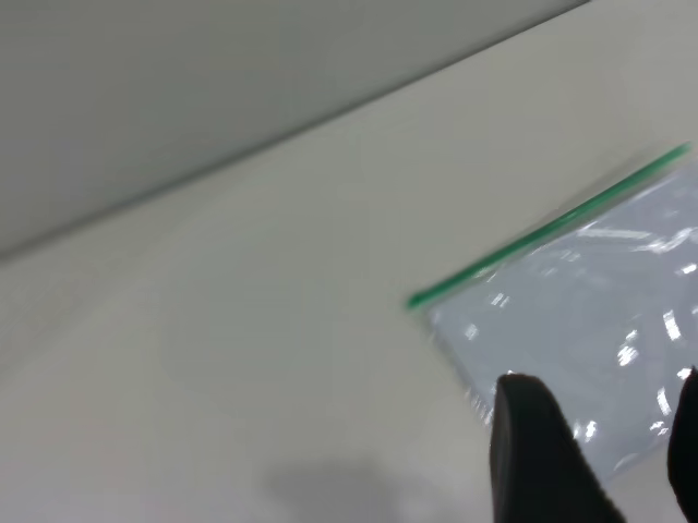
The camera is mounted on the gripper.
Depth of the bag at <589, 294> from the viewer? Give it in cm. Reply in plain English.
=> 65.7 cm or so.
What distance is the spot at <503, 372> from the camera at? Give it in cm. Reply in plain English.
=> Somewhere near 63.8 cm.
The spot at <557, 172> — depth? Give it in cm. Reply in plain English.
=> The depth is 70.1 cm.
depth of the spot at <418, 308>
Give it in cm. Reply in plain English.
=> 66.2 cm, roughly.
